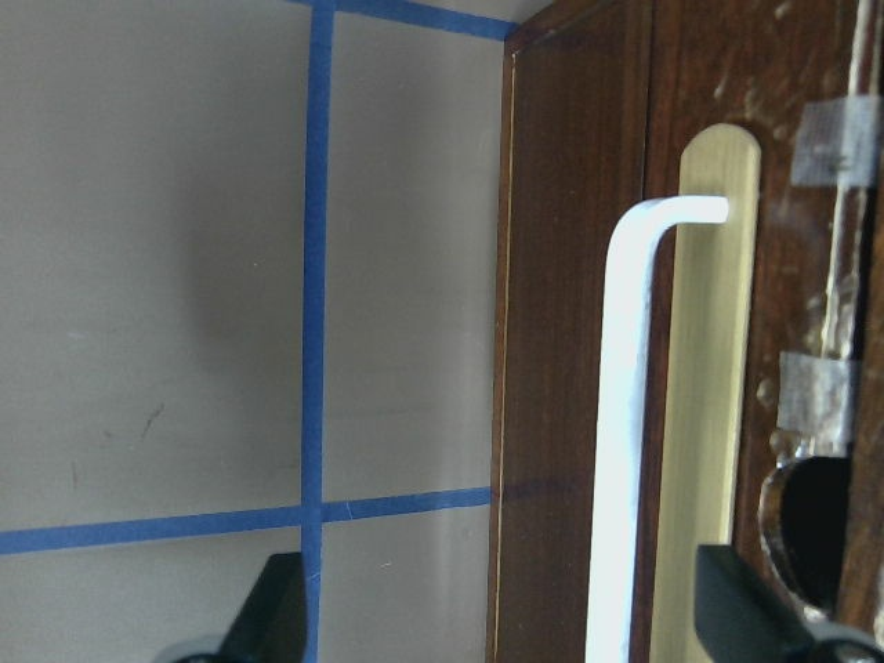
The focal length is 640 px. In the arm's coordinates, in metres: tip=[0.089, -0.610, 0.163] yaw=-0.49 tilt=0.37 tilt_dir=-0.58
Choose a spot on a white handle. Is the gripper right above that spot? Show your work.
White handle: at (637, 235)
Going straight down, the gripper lands at: (349, 408)
Error right in the picture ~ 0.046 m
Error up in the picture ~ 0.081 m
Picture right, in the arm's axes = (cos(yaw), sin(yaw)) = (cos(-0.49), sin(-0.49)) = (0.882, -0.471)
Picture up, in the arm's axes = (-sin(yaw), cos(yaw)) = (0.471, 0.882)
Move = error right * picture right + error up * picture up = 0.046 * (0.882, -0.471) + 0.081 * (0.471, 0.882) = (0.079, 0.050) m
New position = tip + move = (0.089, -0.610) + (0.079, 0.050) = (0.168, -0.560) m
Distance to move = sqrt(0.079**2 + 0.050**2) = 0.093 m
Lined up (within 0.02 m)? 0.093 >= 0.02, so no
